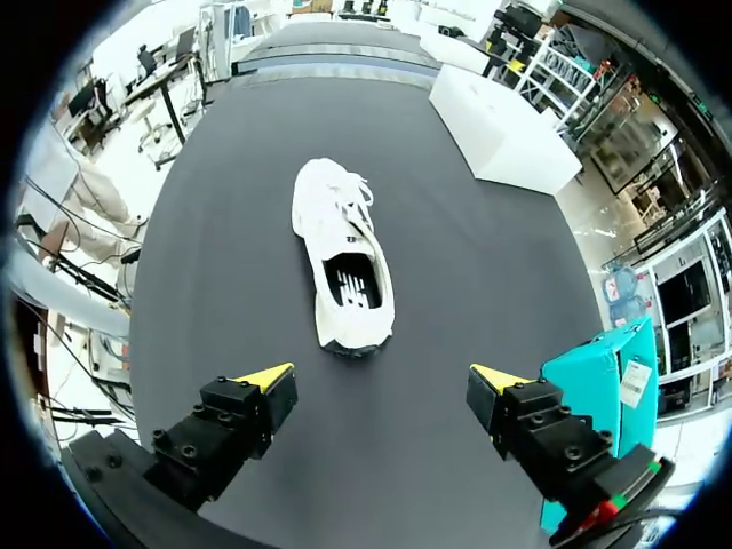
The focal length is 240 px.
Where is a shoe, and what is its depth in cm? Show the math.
Location: (332, 199)
Edges: (311, 263), (380, 248)
Apparent size = √((380 − 311)² + (263 − 248)²) = 71 px
Actual size ≈ 7.5 cm
Distance from the camera = focal length × actual size / apparent size = 240 × 7.5 / 71 = 25.4 cm
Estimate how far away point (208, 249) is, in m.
0.29
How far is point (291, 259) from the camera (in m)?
0.32
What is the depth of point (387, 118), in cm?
48.9
